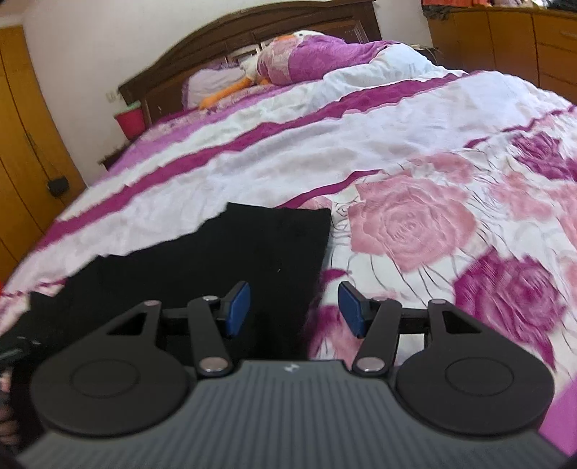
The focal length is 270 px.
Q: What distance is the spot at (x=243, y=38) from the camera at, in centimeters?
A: 161.5 cm.
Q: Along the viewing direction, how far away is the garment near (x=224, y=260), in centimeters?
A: 23.9 cm.
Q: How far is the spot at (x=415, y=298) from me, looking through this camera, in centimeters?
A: 15.4 cm.
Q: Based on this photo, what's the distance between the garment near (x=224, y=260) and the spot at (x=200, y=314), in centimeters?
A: 16.0 cm.
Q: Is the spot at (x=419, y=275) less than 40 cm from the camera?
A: Yes.
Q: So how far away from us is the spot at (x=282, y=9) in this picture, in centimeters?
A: 150.7 cm.
